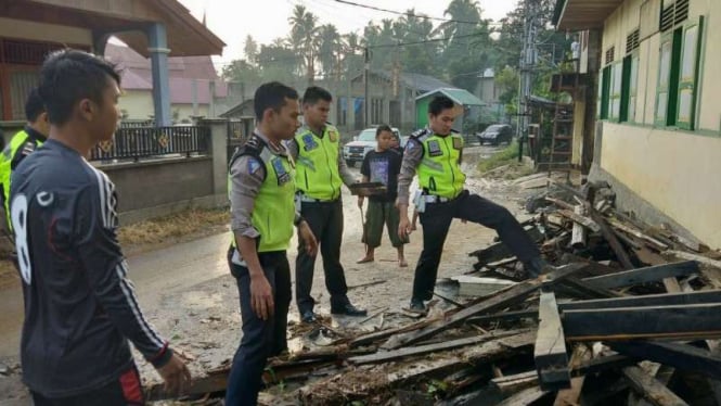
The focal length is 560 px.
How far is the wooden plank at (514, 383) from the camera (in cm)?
306.1
